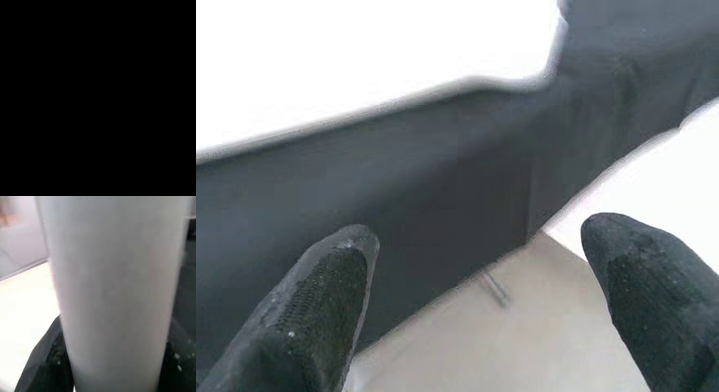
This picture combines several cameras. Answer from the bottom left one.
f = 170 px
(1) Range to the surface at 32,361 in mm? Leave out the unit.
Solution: 59
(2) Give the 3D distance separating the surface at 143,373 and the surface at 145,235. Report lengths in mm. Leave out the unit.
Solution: 44
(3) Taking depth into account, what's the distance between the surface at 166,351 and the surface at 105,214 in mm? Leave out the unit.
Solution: 49
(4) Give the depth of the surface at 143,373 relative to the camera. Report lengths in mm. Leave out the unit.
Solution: 56
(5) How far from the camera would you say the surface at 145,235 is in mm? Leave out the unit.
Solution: 42
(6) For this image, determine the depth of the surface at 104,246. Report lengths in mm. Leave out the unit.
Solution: 43
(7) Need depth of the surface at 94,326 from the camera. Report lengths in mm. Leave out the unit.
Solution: 51
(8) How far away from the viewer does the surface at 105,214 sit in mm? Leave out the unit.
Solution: 40
